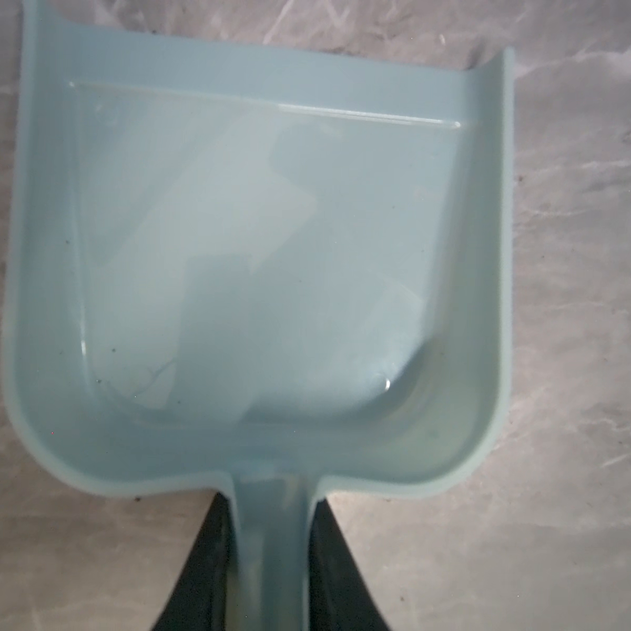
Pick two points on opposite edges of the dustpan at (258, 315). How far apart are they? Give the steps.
Actual size ≈ 13.5 cm
Opposite edges: (239, 603), (276, 49)
Apparent size = √((276 - 239)² + (603 - 49)²) = 555 px
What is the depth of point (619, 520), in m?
0.13
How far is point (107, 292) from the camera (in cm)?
10.2
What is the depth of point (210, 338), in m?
0.10
